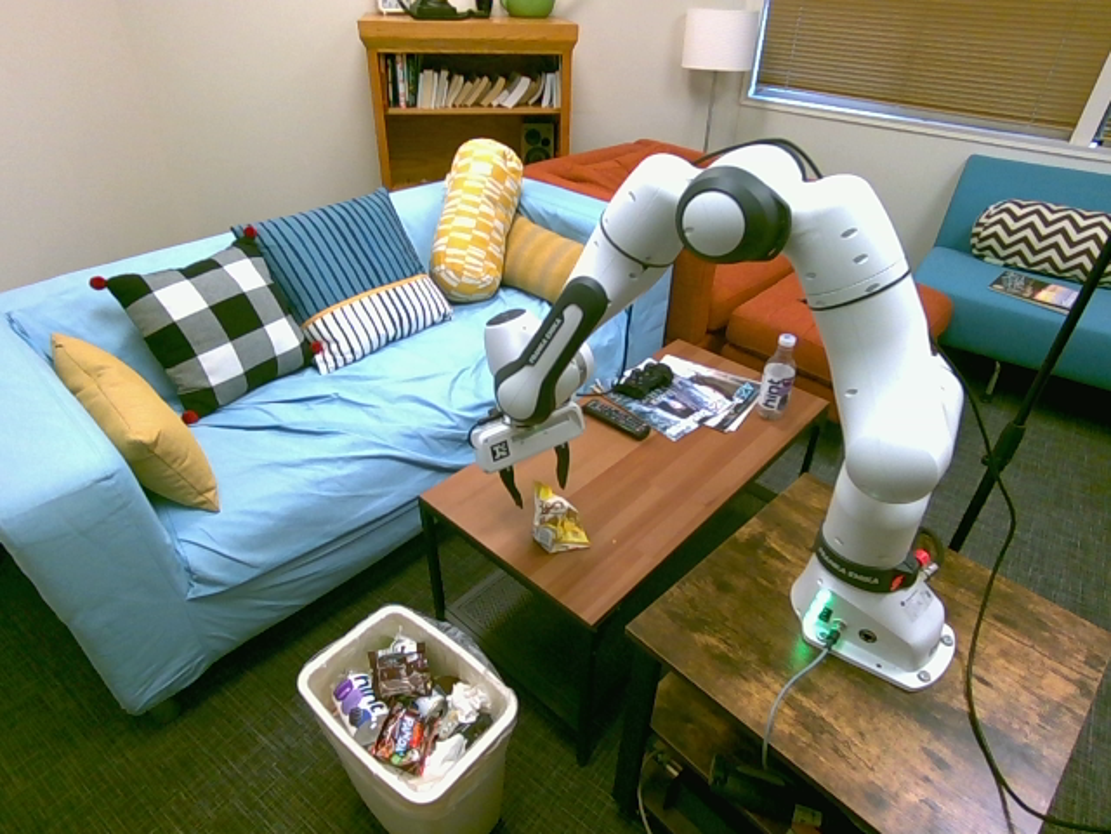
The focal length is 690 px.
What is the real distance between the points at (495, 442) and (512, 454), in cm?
4.1
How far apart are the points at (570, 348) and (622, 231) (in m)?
0.166
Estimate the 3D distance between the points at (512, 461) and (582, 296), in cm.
38.3
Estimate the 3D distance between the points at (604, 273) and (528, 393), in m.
0.202
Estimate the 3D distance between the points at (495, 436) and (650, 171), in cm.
50.3
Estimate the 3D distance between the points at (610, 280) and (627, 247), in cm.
4.8
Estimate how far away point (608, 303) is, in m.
0.889
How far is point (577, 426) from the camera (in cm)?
121.0
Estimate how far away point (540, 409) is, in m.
0.981
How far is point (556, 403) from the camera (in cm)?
99.2
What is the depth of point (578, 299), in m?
0.890
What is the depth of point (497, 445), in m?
1.151
